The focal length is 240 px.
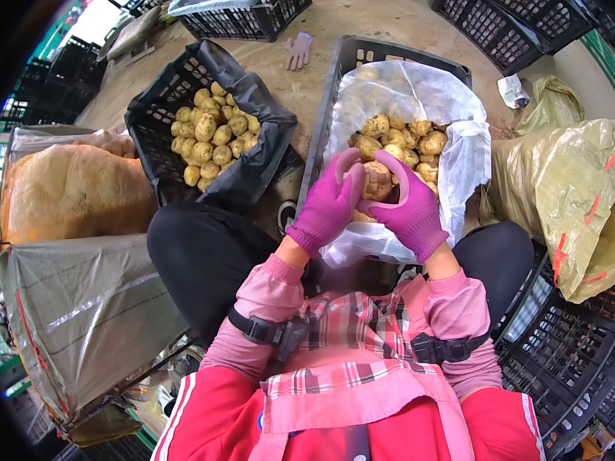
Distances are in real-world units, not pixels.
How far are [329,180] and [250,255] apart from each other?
0.169 meters

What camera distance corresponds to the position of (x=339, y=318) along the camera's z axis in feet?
1.295

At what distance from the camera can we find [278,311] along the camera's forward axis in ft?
1.001

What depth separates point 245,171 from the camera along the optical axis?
1.557 feet

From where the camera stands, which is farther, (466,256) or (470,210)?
(470,210)

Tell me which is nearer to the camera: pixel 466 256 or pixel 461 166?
pixel 466 256

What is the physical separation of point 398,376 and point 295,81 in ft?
2.874

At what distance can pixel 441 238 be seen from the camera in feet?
0.893

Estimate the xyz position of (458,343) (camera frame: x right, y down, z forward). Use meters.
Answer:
(0.206, 0.156, 0.251)

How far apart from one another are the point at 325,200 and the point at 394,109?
35.3 centimetres

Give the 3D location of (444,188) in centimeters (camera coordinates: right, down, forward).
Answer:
(30.8, -10.3, 46.7)

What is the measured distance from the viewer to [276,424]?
0.173 metres

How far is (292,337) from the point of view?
308 mm

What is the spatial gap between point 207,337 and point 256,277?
6.10 inches

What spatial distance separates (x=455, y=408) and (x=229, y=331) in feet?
0.979

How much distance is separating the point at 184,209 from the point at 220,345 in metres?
0.197

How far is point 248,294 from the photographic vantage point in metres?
0.305

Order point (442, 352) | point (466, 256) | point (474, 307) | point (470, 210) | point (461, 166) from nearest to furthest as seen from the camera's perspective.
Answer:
point (474, 307), point (442, 352), point (466, 256), point (461, 166), point (470, 210)

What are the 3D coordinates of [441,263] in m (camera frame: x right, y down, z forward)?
(0.174, 0.041, 0.270)

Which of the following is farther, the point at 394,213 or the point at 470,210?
the point at 470,210

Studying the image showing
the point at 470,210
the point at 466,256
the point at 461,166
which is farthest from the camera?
the point at 470,210

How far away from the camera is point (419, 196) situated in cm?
27.5

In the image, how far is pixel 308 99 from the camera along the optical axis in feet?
2.362
